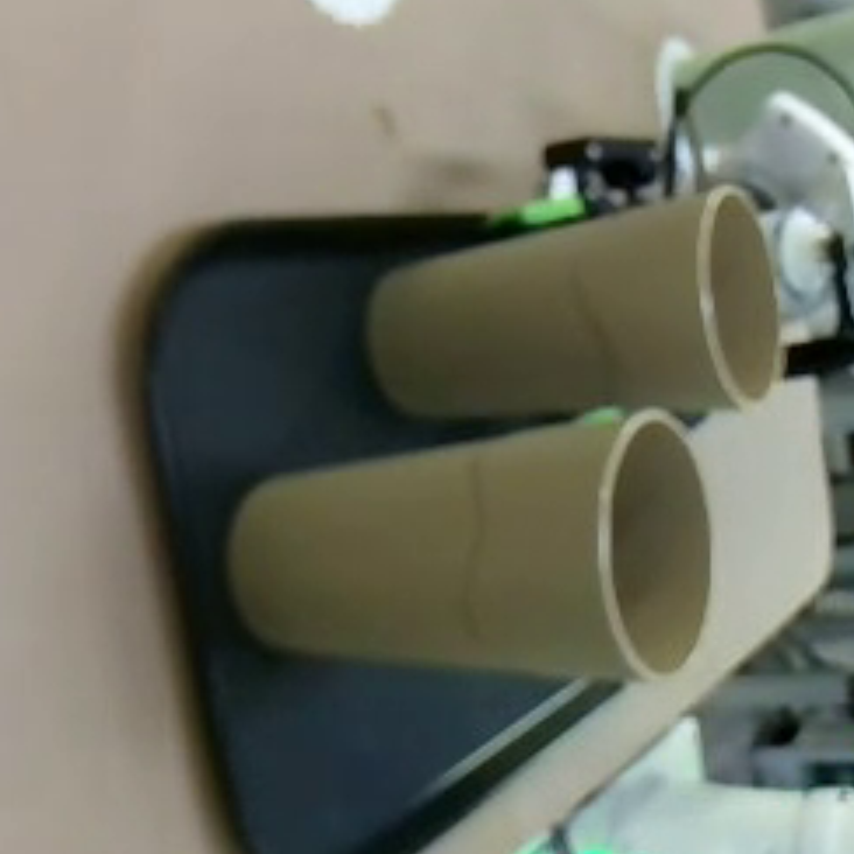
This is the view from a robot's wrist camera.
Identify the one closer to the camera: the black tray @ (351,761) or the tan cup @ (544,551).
the tan cup
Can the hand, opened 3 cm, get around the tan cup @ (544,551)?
no
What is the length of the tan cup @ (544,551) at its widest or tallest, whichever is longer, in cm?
16.9 cm
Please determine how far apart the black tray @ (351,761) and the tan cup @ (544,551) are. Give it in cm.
18.1 cm
